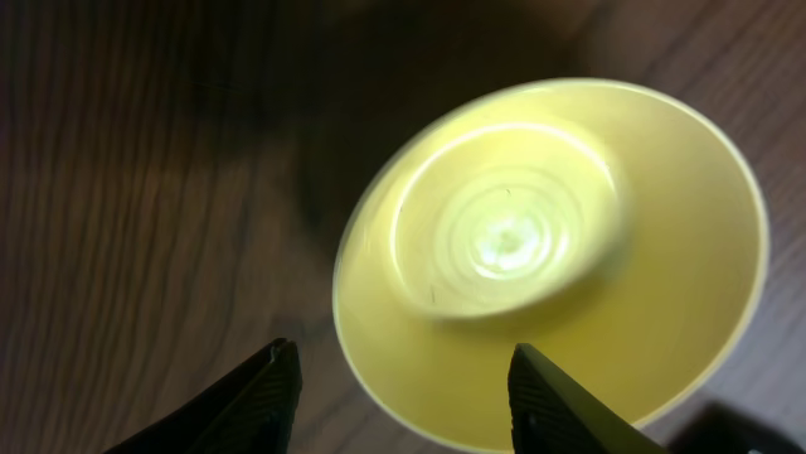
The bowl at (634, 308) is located 97 mm from the end effector's fingertips.
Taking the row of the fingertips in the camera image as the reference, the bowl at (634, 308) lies above it.
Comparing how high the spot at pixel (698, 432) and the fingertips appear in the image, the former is lower.
